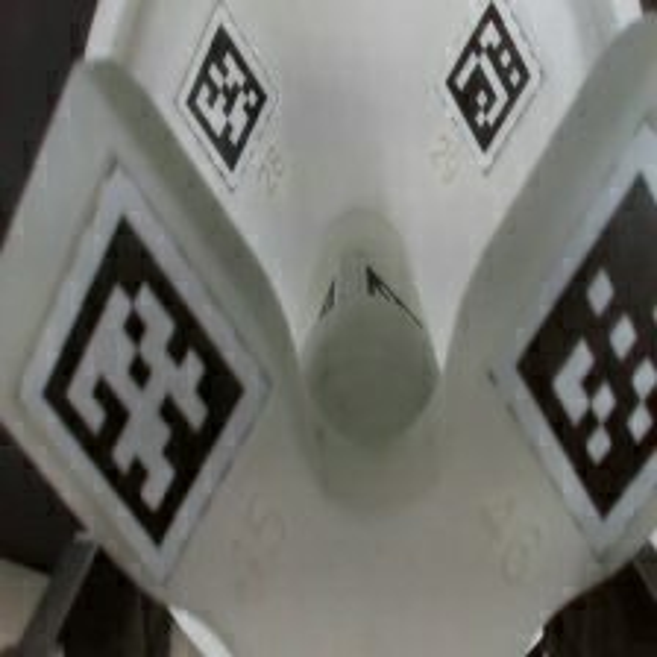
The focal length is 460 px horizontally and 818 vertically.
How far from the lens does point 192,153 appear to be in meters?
0.163

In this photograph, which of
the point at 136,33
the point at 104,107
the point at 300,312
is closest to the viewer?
the point at 104,107

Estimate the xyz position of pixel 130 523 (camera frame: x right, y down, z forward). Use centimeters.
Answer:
(-2.9, 1.6, 6.8)

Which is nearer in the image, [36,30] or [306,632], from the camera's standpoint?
[306,632]

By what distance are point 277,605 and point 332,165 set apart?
0.113 metres

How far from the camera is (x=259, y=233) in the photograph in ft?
0.553

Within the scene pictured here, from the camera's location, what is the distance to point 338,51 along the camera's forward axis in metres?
0.156

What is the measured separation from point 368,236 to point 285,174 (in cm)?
3.2

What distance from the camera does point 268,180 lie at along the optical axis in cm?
16.5

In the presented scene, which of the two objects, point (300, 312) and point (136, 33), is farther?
point (300, 312)

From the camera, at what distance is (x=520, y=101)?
0.518 ft

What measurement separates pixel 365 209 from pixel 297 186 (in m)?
0.025

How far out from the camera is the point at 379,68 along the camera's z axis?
15.7cm

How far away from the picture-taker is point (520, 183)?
163mm

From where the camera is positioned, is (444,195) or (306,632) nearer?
(306,632)

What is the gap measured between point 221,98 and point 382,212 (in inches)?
2.38

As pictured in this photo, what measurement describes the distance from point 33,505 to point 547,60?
0.722 feet

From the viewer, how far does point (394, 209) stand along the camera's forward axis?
16.6 cm

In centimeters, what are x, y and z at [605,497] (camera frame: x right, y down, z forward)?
(3.6, 1.3, 6.2)

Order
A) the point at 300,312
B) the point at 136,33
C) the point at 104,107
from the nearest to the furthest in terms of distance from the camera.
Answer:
the point at 104,107 → the point at 136,33 → the point at 300,312

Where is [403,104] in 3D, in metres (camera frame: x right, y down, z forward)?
(0.024, -0.042, 0.159)

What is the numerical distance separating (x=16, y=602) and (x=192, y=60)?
147 millimetres

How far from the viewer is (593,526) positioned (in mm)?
59
